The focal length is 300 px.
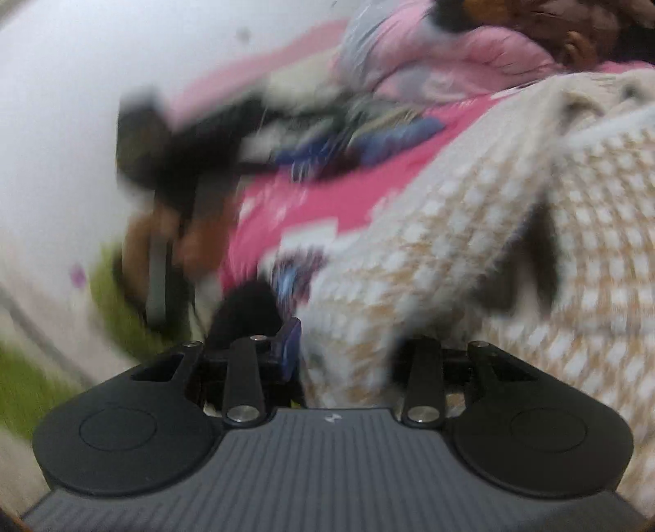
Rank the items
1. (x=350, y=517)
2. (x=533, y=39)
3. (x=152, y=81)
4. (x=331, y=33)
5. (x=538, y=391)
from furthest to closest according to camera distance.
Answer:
(x=331, y=33) > (x=152, y=81) > (x=533, y=39) > (x=538, y=391) > (x=350, y=517)

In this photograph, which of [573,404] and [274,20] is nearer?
[573,404]

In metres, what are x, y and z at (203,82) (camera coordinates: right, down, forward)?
(-0.597, -0.813, 1.153)

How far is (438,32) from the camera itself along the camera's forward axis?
63.7 centimetres

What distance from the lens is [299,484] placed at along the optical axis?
0.137 feet

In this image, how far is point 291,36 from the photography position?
1.286m

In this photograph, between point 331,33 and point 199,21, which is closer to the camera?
point 199,21

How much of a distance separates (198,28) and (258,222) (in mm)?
1226

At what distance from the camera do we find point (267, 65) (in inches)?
49.47

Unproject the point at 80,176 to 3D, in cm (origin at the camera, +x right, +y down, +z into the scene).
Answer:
(-108.4, -35.4, 94.8)

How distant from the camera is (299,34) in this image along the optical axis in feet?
4.262

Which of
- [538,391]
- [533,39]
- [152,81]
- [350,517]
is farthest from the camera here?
[152,81]

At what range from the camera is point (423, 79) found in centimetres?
76.7

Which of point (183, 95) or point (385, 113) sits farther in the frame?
point (183, 95)

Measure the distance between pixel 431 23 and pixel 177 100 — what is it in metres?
1.087

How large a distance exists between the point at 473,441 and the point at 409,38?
997 mm

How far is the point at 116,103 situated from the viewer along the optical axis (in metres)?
0.982

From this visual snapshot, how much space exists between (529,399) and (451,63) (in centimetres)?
90.2

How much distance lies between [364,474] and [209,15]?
1.777m

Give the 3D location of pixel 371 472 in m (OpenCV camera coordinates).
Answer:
(0.007, 0.038, 0.044)

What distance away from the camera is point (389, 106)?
660mm

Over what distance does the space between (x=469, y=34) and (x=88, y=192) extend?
4.864 feet

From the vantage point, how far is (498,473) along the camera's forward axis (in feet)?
0.128
